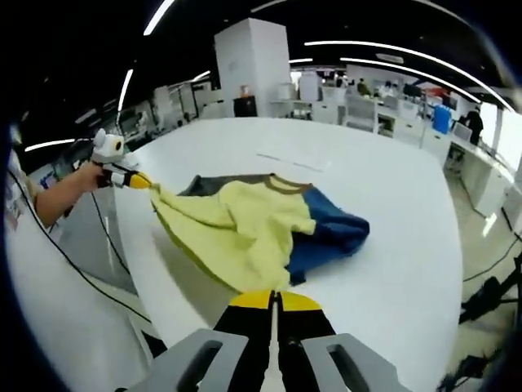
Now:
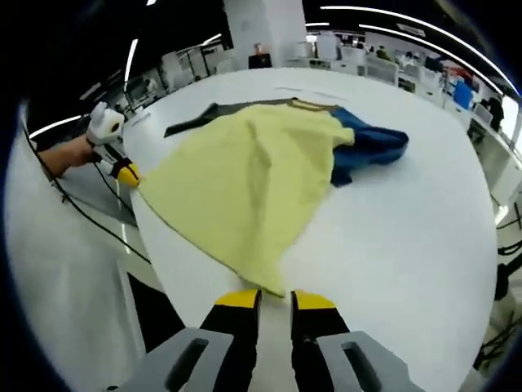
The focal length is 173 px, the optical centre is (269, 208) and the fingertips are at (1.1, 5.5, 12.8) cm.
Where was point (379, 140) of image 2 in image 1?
[339, 233]
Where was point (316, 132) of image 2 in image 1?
[285, 226]
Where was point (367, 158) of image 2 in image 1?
[325, 252]
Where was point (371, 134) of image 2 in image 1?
[332, 226]
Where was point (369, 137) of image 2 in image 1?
[329, 230]
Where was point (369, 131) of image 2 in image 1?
[332, 222]
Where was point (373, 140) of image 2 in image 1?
[333, 232]
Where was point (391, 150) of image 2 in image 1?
[350, 244]
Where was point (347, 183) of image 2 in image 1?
[301, 283]
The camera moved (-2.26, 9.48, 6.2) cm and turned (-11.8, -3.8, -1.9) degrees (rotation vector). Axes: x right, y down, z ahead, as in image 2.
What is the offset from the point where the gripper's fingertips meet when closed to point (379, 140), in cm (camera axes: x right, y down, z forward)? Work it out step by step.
In image 1: (339, 233)
Lens distortion: too large to triangulate
Depth ≈ 20.1 cm
Right of the camera ≈ 16.0 cm
Down from the camera ≈ -9.9 cm
Offset = (right, down, depth) - fingertips = (16.0, -9.9, 20.1) - (1.1, 5.5, 12.8) = (14.9, -15.4, 7.3) cm
Between the fingers? no
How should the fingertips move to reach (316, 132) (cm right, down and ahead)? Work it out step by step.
In image 1: (285, 226)
Lens distortion: too large to triangulate
Depth ≈ 23.1 cm
Right of the camera ≈ 6.9 cm
Down from the camera ≈ -11.2 cm
Offset = (right, down, depth) - fingertips = (6.9, -11.2, 23.1) - (1.1, 5.5, 12.8) = (5.8, -16.7, 10.3) cm
Between the fingers? no
